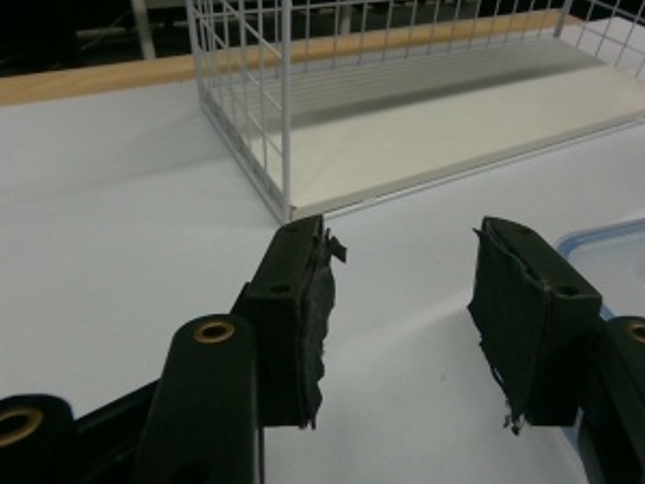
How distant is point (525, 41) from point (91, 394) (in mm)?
497

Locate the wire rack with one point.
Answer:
[355, 80]

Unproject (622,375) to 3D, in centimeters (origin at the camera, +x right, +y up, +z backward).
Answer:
(4.1, -1.8, -6.1)

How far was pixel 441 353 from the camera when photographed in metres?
0.22

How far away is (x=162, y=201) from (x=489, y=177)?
8.53 inches

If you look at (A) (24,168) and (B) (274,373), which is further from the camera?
(A) (24,168)

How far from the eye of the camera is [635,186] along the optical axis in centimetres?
32.3

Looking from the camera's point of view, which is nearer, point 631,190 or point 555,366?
point 555,366

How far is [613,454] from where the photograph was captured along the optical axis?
0.06 m

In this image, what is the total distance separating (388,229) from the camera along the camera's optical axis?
0.28 m

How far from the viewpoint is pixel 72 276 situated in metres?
0.24

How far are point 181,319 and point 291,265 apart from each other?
155mm

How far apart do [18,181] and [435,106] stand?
289 millimetres

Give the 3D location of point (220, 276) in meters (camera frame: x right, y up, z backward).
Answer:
(-0.052, -0.018, -0.247)

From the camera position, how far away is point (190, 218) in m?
0.28

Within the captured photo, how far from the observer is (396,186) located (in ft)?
0.97

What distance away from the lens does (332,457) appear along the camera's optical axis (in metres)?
0.18

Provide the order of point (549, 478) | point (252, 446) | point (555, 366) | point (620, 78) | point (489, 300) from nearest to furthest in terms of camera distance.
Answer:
point (252, 446), point (555, 366), point (489, 300), point (549, 478), point (620, 78)
